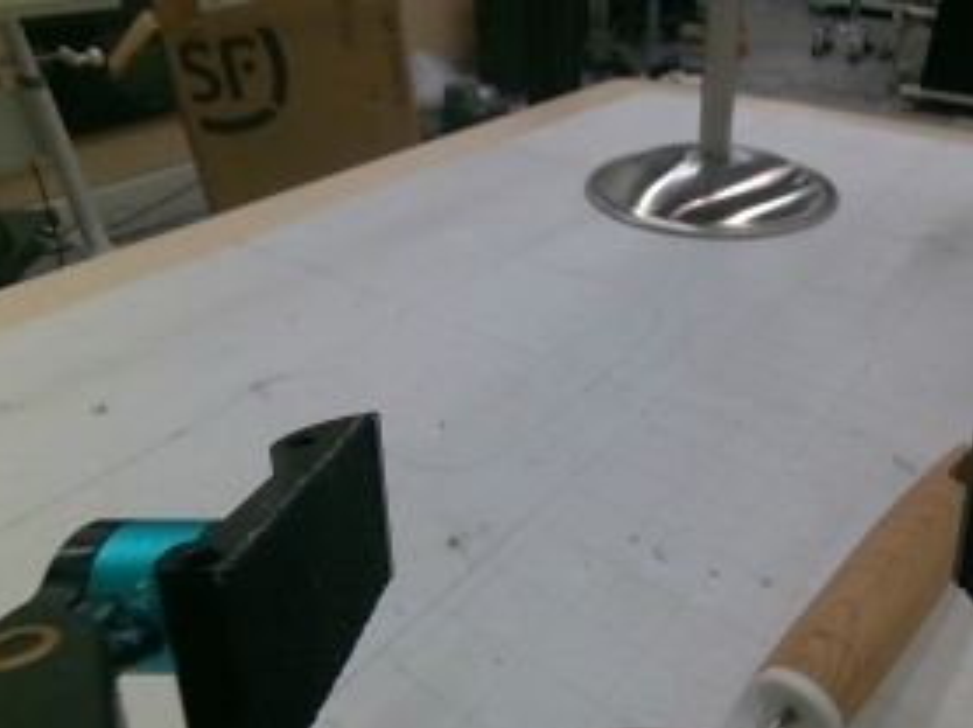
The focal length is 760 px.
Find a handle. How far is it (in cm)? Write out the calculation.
Position in the image: (831, 656)
Edges: (846, 564), (919, 623)
Size in pixels = sqrt((919 - 846)^2 + (623 - 564)^2) = 94 px
Physical size ≈ 2.2 cm
Distance = focal length * physical size / size in pixels = 760 * 2.2 / 94 = 17.8 cm
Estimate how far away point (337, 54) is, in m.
1.74
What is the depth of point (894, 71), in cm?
341.4
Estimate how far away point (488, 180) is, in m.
0.47
